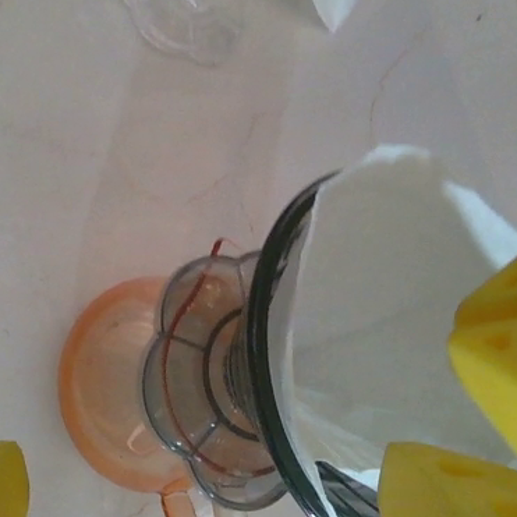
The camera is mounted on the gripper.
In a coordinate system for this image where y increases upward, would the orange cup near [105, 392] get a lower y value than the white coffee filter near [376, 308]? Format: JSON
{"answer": "yes"}
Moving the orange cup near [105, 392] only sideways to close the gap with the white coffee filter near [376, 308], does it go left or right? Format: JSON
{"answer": "right"}
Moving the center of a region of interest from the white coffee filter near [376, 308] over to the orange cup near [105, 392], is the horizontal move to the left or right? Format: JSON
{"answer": "left"}
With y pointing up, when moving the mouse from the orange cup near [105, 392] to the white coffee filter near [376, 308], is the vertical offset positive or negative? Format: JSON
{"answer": "positive"}
